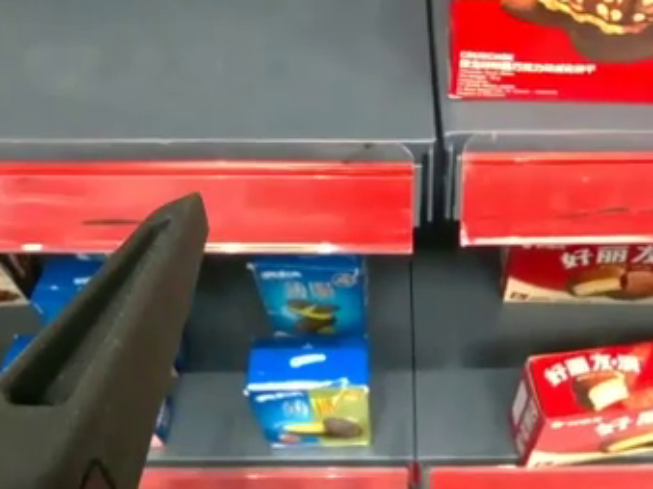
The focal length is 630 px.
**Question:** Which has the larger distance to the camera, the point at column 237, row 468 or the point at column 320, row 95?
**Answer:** The point at column 237, row 468.

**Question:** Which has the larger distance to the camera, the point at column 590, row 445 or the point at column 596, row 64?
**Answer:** The point at column 590, row 445.

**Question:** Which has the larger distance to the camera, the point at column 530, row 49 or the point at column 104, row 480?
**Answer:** The point at column 530, row 49.

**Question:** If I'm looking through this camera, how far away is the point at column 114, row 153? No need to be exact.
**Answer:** 0.27 meters.

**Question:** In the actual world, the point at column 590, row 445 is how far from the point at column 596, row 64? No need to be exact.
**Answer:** 0.39 meters.

